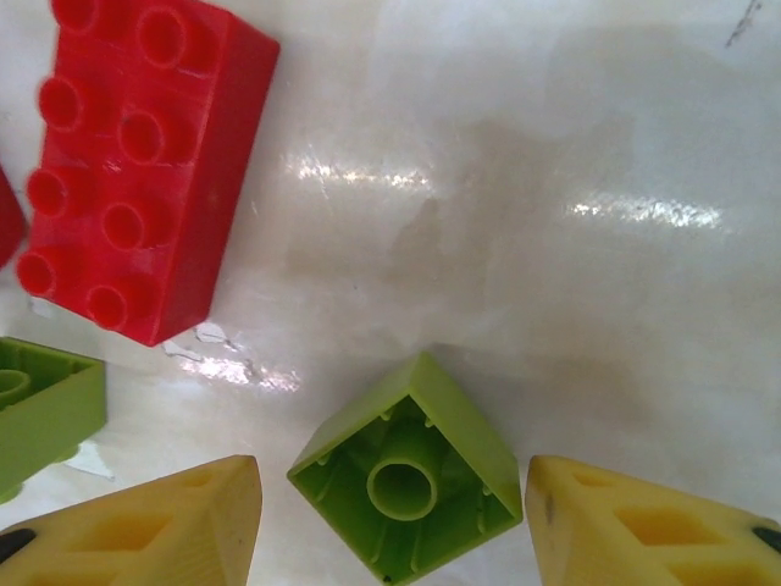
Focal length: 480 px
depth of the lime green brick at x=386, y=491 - 4 inches
